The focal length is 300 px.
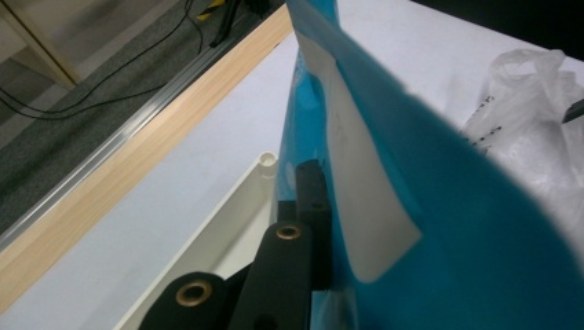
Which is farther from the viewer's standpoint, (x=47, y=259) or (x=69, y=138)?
(x=69, y=138)

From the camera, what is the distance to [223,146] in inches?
16.53

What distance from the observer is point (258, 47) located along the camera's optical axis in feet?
1.760

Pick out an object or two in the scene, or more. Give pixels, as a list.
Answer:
- blue film [442,206]

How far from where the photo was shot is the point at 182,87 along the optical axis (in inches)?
52.39

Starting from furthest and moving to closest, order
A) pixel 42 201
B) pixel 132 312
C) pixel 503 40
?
pixel 42 201 > pixel 503 40 > pixel 132 312

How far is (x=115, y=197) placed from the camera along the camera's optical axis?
1.292 feet

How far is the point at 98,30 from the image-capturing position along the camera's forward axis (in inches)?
58.95

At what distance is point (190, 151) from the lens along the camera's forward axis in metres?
0.415

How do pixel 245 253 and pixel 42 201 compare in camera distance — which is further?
pixel 42 201

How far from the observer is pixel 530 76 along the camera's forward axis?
402mm

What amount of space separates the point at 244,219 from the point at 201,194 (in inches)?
2.88

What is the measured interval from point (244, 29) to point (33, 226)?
4.583ft

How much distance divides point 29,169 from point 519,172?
1512 mm

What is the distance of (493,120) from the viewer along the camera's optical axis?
0.396 metres

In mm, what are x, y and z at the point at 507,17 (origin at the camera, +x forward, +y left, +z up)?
(574, -417, 287)

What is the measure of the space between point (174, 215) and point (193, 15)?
60.72 inches

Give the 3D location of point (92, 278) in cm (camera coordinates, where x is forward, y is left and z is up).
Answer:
(33.5, 22.6, -12.8)
